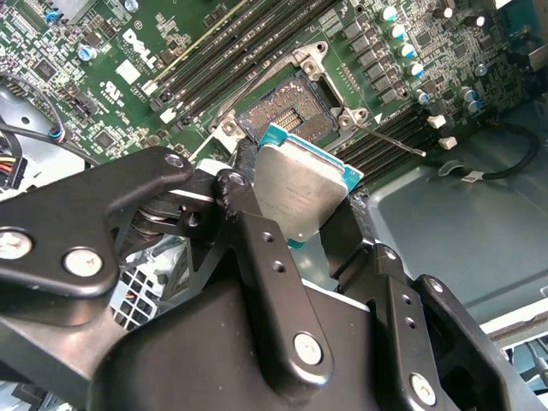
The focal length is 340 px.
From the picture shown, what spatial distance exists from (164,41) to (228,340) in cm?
21.7

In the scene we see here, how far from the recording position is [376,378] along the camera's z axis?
0.241 ft

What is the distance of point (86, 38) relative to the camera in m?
0.221

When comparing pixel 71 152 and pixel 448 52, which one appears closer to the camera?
pixel 448 52

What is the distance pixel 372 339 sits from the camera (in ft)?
0.274

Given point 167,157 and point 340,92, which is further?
point 340,92

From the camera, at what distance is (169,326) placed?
0.204ft

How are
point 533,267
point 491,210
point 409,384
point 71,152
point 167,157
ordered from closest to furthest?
1. point 409,384
2. point 167,157
3. point 533,267
4. point 491,210
5. point 71,152

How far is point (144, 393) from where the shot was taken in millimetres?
51

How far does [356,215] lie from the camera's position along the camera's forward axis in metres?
0.135

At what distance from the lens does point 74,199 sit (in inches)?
2.88

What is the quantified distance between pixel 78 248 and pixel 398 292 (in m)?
0.082

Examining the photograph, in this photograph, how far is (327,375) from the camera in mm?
61

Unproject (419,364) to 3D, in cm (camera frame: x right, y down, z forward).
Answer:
(3.2, 3.5, 7.3)

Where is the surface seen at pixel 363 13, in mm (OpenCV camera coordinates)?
(58, -121, 214)

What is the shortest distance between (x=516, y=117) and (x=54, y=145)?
0.355 metres

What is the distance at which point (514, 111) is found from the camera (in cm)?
24.5

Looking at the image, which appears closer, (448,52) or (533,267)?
(533,267)

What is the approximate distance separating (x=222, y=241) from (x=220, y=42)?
172mm

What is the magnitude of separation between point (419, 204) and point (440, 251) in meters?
0.051

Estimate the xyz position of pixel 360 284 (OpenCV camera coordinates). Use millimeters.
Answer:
(29, 27, 112)

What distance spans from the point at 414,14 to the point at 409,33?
11mm

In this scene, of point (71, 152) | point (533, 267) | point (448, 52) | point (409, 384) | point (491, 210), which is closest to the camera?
point (409, 384)
